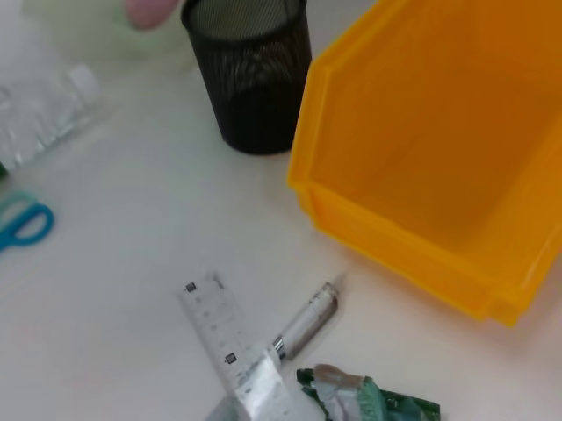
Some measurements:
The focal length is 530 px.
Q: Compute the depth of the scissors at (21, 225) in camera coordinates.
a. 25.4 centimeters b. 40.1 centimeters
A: b
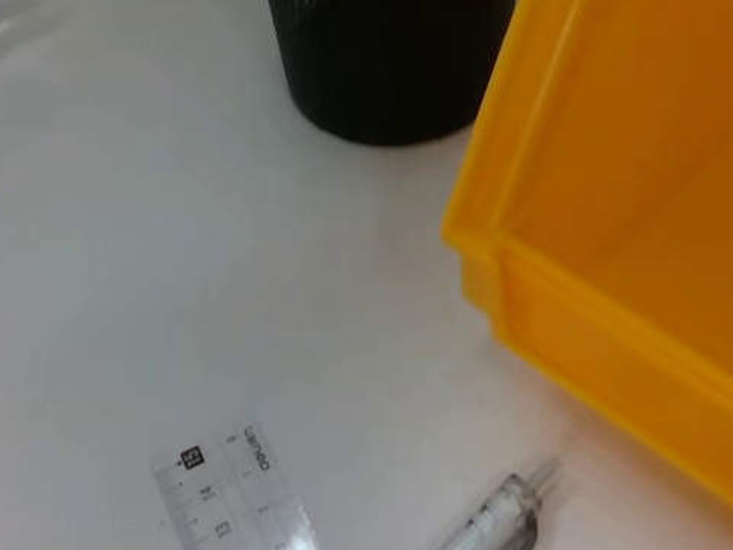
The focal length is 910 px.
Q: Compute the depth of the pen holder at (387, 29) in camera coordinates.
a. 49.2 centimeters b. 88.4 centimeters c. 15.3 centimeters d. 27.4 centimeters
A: d
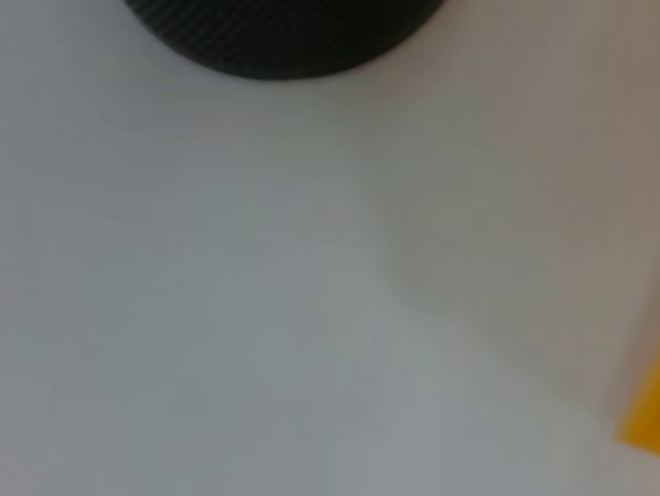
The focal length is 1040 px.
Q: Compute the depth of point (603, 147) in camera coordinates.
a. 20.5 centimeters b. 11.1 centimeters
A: a
